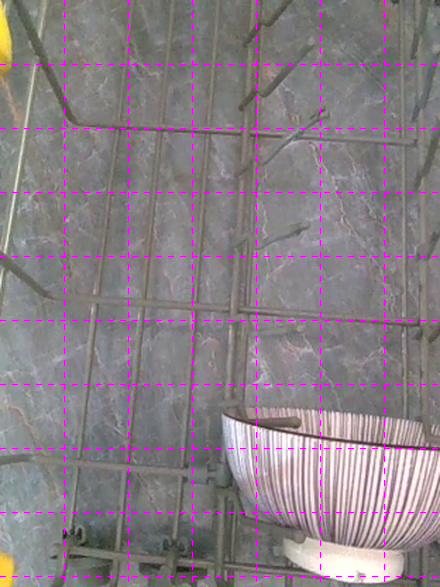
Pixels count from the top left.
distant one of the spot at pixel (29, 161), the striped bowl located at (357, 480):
the spot at pixel (29, 161)
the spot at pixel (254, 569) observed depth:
28.0 cm
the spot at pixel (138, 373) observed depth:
32.7 cm
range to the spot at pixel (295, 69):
38.3 cm
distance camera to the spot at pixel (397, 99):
38.0 cm
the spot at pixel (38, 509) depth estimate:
30.8 cm
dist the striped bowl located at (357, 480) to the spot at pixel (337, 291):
17.4 cm
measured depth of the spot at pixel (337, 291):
34.5 cm
